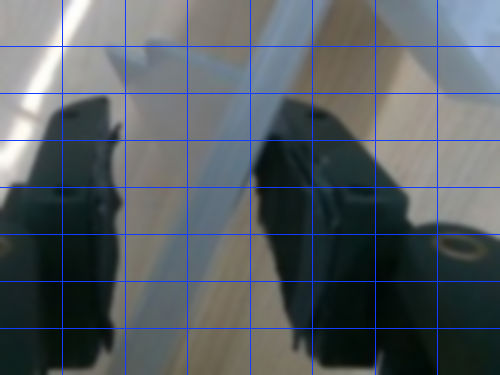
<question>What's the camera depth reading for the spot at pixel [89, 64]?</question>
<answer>6.8 inches.</answer>
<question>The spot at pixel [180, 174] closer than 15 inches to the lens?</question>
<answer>Yes.</answer>
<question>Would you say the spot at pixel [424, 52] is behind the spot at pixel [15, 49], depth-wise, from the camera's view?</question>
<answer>No.</answer>
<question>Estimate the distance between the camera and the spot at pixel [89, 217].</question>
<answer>3.0 inches.</answer>
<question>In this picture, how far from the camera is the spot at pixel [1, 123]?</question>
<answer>6.6 inches.</answer>
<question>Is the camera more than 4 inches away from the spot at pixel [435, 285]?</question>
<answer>No.</answer>
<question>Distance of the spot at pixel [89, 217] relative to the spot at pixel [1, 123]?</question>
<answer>4.2 inches.</answer>
